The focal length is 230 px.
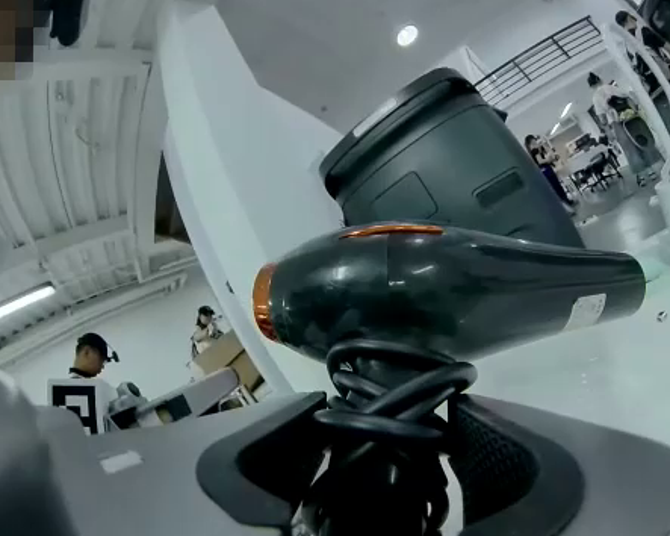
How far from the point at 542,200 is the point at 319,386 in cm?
64.4

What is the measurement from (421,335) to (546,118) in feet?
20.88

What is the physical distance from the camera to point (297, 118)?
2695 mm

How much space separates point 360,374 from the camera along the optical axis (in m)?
0.10

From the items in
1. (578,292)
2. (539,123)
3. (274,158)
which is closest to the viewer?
(578,292)

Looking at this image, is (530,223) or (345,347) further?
(530,223)

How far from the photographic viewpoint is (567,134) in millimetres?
2922

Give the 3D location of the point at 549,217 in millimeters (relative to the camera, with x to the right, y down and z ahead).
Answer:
(476, -124, 370)

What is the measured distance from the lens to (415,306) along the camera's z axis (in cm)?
9.0

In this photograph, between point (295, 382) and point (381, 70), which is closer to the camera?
point (295, 382)

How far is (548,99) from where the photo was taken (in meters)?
2.99

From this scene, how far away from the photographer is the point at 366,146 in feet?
1.82

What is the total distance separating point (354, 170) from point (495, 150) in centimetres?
36.8

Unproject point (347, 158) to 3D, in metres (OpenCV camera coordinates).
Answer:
(0.024, -0.290, 0.577)

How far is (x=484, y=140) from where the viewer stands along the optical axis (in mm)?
423

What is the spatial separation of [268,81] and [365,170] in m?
3.82

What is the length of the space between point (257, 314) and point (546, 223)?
58.3cm

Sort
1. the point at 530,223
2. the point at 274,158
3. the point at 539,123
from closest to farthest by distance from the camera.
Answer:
the point at 530,223 → the point at 274,158 → the point at 539,123

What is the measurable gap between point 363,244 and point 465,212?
47.9 cm

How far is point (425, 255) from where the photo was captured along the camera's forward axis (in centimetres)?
8.9

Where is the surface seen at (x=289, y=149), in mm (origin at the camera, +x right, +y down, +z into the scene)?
(-137, -335, 622)

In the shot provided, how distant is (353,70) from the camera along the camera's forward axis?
150.04 inches

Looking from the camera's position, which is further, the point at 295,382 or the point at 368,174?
the point at 368,174
